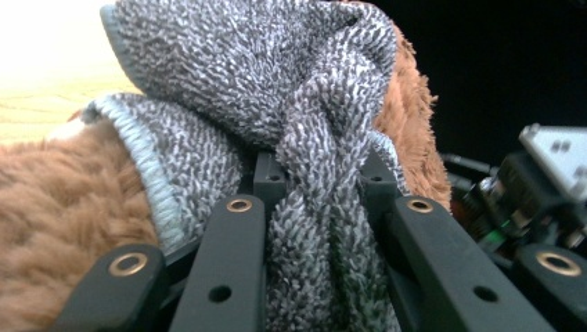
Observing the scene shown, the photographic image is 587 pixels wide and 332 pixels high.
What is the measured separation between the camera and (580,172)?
0.176 meters

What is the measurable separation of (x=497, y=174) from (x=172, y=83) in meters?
0.235

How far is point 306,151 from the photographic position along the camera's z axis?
79 mm

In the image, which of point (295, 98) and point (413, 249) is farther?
point (295, 98)

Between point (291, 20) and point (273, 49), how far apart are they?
0.012 metres

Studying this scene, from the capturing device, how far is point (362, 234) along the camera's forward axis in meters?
0.076

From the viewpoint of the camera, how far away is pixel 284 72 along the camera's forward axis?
9.6 cm

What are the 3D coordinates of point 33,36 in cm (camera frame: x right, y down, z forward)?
(-16.5, -8.3, 19.0)

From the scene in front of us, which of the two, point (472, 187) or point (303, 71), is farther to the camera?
point (472, 187)

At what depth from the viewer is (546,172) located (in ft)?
0.614

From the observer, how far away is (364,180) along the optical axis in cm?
7.9

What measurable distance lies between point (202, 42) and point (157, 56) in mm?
14

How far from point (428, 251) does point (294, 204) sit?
0.109 feet

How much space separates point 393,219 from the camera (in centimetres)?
7.4

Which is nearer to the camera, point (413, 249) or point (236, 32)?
point (413, 249)

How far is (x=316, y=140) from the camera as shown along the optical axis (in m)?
0.080

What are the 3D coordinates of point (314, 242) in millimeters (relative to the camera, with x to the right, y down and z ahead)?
(5, 19, 76)
